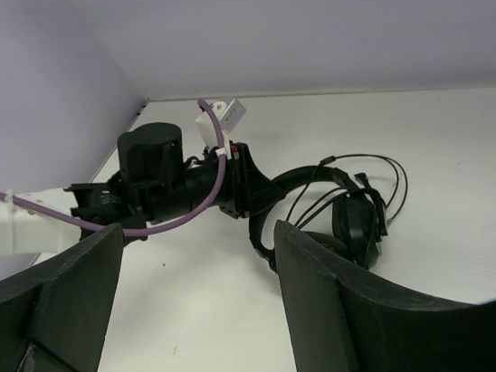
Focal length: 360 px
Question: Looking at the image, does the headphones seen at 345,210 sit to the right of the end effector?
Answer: Yes.

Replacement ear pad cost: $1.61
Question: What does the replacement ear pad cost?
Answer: It costs $1.61.

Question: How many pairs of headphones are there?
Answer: There is one pair of headphones.

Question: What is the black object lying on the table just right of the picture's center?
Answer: It is a pair of black headphones.

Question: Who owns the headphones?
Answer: The photo can't show who owns the headphones, so I can't tell.

